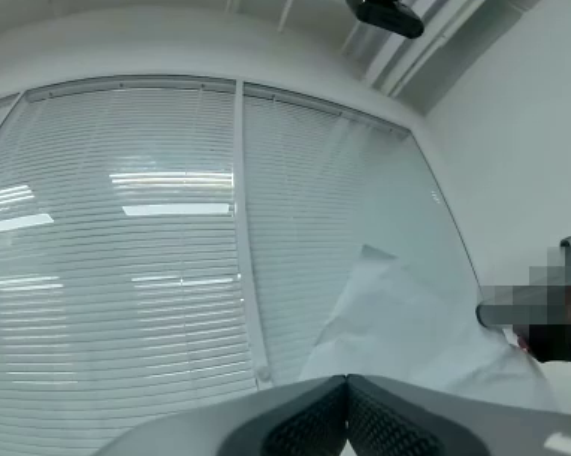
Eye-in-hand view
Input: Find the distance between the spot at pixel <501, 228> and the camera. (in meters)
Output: Approximately 0.813 m
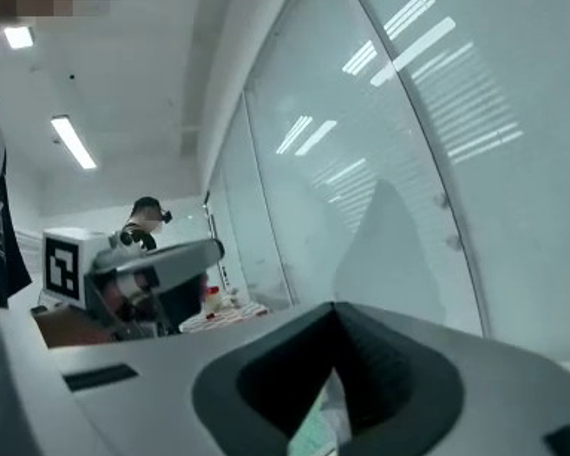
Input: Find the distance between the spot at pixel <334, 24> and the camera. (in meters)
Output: Approximately 0.623 m
